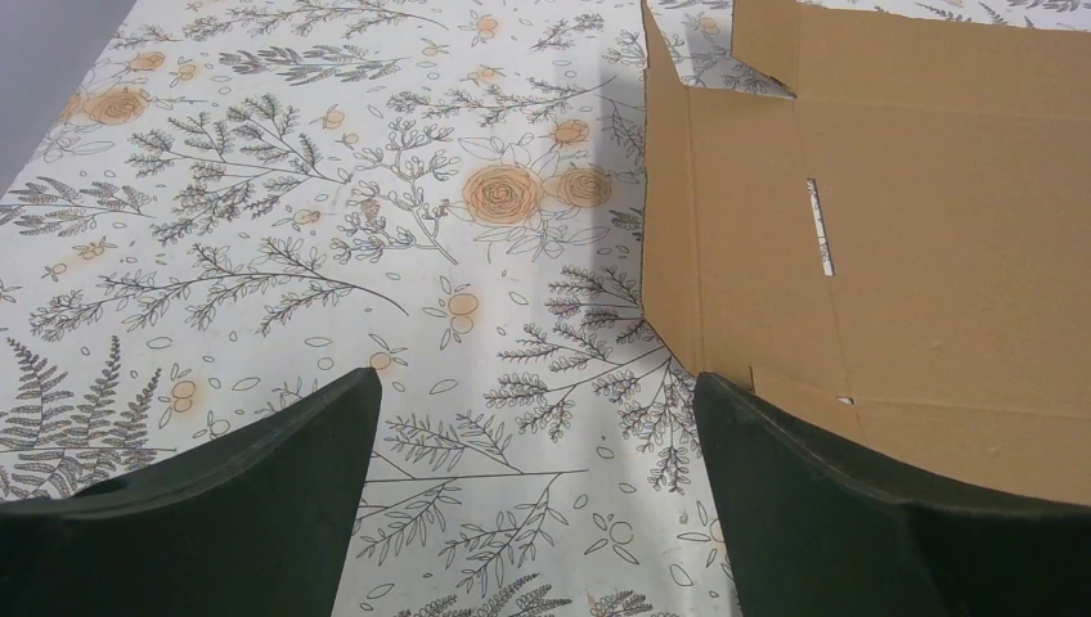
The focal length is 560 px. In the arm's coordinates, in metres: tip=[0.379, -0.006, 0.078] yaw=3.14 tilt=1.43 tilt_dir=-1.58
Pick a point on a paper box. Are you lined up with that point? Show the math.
Paper box: at (899, 327)
Spot straight below the gripper: (538, 461)
Offset right in the image ≈ 0.158 m
Offset up in the image ≈ 0.059 m
Image right, in the arm's axes = (cos(yaw), sin(yaw)) = (cos(3.14), sin(3.14)) = (-1.000, 0.002)
Image up, in the arm's axes = (-sin(yaw), cos(yaw)) = (-0.002, -1.000)
Move = offset right × image right + offset up × image up = 0.158 × (-1.000, 0.002) + 0.059 × (-0.002, -1.000) = (-0.158, -0.059) m
Goal = tip + move = (0.379, -0.006) + (-0.158, -0.059) = (0.221, -0.065) m
Length of the move = √((-0.158)² + (-0.059)²) = 0.169 m
Lined up (within 0.02 m)? 0.169 ≥ 0.02, so no
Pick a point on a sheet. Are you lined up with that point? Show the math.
Sheet: at (327, 192)
Spot straight below the gripper: (538, 461)
Offset right in the image ≈ -0.106 m
Offset up in the image ≈ 0.133 m
Image right, in the arm's axes = (cos(yaw), sin(yaw)) = (cos(3.14), sin(3.14)) = (-1.000, 0.002)
Image up, in the arm's axes = (-sin(yaw), cos(yaw)) = (-0.002, -1.000)
Move = offset right × image right + offset up × image up = -0.106 × (-1.000, 0.002) + 0.133 × (-0.002, -1.000) = (0.106, -0.133) m
Goal = tip + move = (0.379, -0.006) + (0.106, -0.133) = (0.485, -0.139) m
Length of the move = √(0.106² + (-0.133)²) = 0.170 m
Lined up (within 0.02 m)? 0.170 ≥ 0.02, so no
